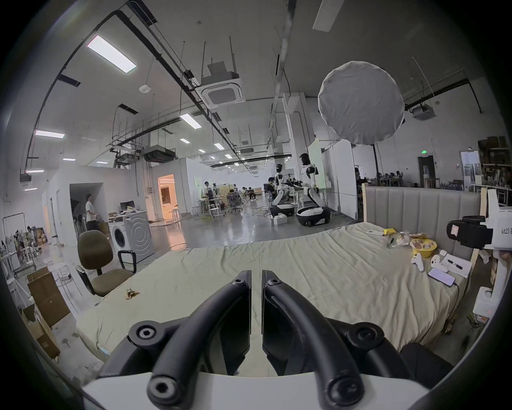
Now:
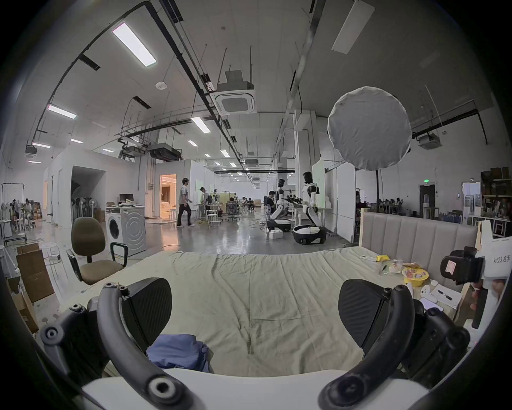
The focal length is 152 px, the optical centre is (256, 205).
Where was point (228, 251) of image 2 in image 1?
[235, 241]
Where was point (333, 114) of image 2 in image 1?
[322, 92]
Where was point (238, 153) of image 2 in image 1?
[232, 144]
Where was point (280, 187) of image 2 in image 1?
[278, 172]
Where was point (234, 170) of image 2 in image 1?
[230, 162]
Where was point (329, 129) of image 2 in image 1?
[320, 108]
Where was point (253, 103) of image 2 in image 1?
[240, 92]
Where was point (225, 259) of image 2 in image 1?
[233, 250]
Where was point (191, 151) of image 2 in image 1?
[185, 148]
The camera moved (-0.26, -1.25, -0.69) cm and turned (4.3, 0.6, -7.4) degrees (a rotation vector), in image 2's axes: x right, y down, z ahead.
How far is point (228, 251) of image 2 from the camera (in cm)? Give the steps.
In image 1: (235, 241)
Lens distortion: small
Corrected for the turn = (235, 241) rotated by (-4.3, -0.6, 7.4) degrees = (228, 250)
Disparity in y = 250 - 251 = -1 px, too small to triangulate
Estimated depth ≈ 284.3 cm
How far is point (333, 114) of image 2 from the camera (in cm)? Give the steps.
In image 1: (322, 92)
Lens distortion: too large to triangulate
Estimated depth ≈ 110.8 cm
